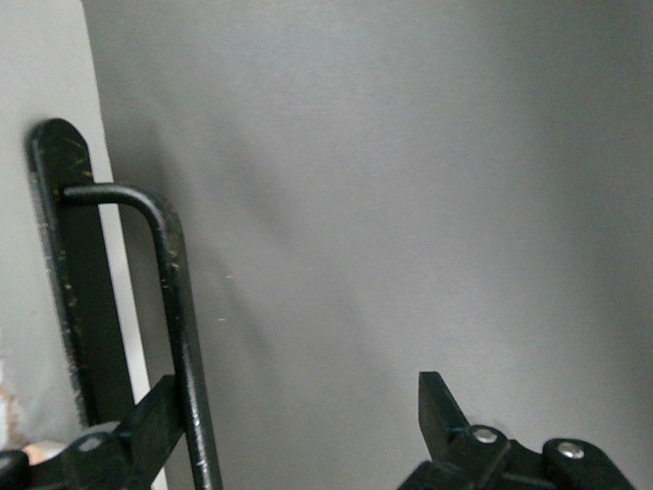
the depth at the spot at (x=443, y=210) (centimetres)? Roughly 28.0 centimetres.
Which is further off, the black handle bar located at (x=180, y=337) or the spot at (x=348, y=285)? The spot at (x=348, y=285).
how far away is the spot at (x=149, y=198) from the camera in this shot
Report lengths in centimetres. Roughly 15.2 centimetres.
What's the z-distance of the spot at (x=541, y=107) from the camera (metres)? Roughly 0.270 metres.
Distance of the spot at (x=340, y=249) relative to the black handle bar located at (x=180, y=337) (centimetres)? Roughly 15.4 centimetres.
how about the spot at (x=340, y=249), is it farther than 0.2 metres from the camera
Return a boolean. True
